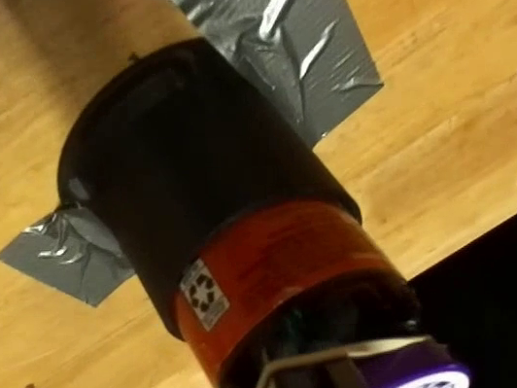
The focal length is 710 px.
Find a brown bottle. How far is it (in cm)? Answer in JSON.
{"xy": [291, 256], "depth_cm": 21.7}
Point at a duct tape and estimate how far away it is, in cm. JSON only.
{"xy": [287, 37], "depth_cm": 26.7}
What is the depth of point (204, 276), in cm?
22.6
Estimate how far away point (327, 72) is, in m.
0.292
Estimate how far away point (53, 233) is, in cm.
29.5
